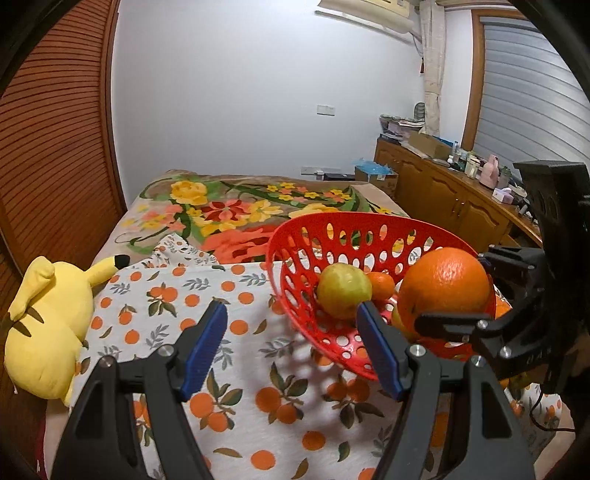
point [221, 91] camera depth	59.1 in
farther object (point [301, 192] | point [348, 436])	Point [301, 192]
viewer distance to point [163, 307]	9.8 in
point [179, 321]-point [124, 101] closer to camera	Point [179, 321]
